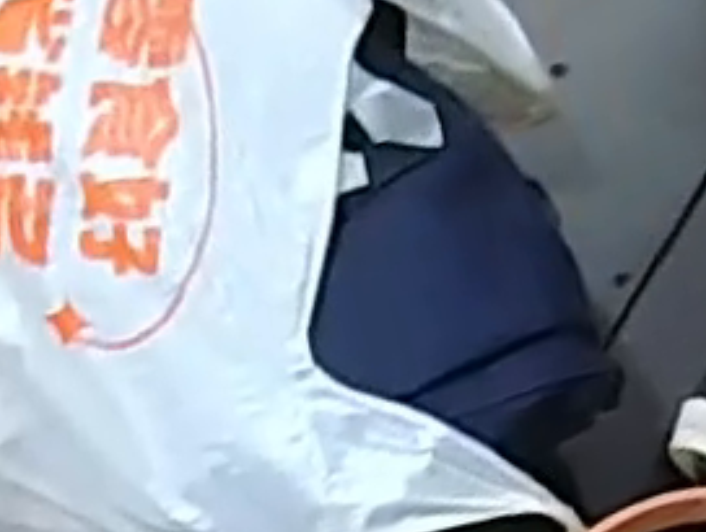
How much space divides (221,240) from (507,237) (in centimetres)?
11.0

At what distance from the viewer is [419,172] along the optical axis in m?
0.62

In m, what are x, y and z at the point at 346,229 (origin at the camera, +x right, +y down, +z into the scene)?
(-0.002, -0.013, 0.603)

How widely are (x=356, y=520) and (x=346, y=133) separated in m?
0.14

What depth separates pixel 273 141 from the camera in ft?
2.00

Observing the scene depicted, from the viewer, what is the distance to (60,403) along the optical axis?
61.2 centimetres

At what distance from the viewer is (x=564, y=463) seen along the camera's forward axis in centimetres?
70.0

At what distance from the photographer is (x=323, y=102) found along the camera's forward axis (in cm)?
60.9

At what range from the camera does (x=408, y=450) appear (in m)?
0.57

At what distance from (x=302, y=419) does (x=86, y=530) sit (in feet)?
0.35

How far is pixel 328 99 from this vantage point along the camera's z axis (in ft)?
2.00

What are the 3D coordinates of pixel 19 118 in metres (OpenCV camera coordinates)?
(-0.127, -0.056, 0.640)

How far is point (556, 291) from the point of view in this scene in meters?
0.62

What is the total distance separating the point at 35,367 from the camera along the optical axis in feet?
2.02

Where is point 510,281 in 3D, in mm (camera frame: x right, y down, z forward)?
(61, 6, 615)

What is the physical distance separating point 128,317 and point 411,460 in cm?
12.4

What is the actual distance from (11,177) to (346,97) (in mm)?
135

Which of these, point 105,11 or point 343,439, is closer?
point 343,439

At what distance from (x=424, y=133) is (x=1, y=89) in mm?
165
